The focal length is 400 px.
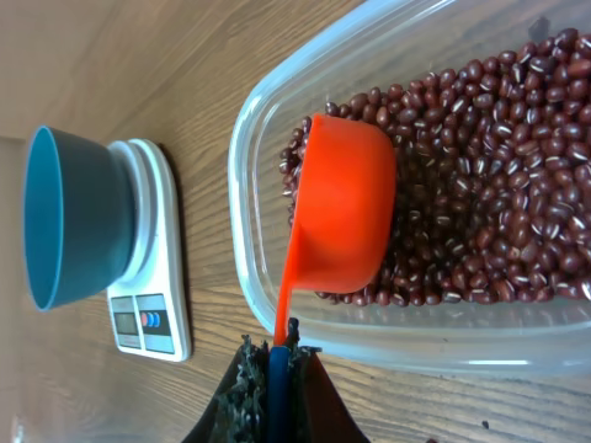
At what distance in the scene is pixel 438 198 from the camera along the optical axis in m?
0.163

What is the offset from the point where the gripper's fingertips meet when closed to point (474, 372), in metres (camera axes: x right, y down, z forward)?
(0.052, 0.007, 0.016)

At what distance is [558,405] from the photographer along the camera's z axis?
15.5 cm

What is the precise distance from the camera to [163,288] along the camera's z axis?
0.353 meters

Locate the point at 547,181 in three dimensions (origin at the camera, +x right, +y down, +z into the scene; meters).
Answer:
(0.087, -0.014, 0.139)

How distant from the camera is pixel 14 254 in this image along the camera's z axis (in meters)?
1.000

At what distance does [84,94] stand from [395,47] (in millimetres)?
612

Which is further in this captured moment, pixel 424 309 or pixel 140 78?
pixel 140 78

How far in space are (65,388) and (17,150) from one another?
660 mm

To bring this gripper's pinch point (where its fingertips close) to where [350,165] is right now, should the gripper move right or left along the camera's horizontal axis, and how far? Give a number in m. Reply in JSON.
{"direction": "right", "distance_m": 0.019}

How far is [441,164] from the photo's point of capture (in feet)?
0.532

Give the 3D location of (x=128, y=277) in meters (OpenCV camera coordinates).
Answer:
(-0.159, 0.054, 0.378)

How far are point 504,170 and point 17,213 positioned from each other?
3.831 ft

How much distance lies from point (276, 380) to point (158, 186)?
12.47 inches

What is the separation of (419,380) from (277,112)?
14.6cm

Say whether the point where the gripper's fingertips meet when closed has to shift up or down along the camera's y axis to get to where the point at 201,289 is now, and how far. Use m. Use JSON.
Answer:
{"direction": "down", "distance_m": 0.025}

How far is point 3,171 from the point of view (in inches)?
38.64

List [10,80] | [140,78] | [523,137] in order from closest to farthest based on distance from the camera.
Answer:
[523,137] → [140,78] → [10,80]

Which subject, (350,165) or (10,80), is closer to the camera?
(350,165)

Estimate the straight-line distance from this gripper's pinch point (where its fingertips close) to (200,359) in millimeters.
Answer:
279

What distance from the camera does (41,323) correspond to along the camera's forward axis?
2.648 feet

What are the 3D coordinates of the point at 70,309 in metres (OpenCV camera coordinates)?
(-0.370, 0.145, 0.648)

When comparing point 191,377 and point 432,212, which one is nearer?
point 432,212

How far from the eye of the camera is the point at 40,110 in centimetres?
80.9

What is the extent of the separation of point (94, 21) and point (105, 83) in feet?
0.302

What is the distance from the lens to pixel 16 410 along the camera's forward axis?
98.1 cm

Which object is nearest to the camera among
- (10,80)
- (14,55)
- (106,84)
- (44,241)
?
(44,241)
